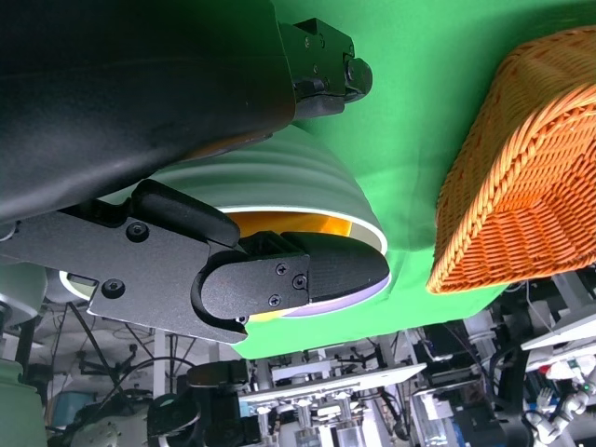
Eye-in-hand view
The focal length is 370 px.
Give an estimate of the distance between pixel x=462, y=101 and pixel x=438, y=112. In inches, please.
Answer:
0.7 inches
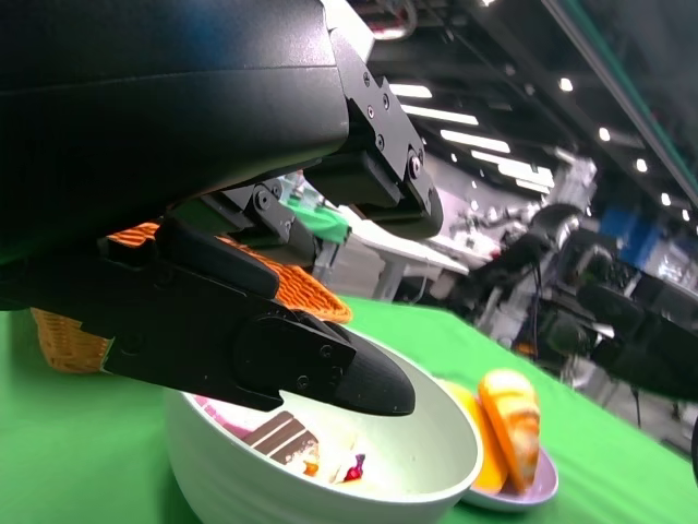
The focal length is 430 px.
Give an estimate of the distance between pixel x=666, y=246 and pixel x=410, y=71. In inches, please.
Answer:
168.2 inches
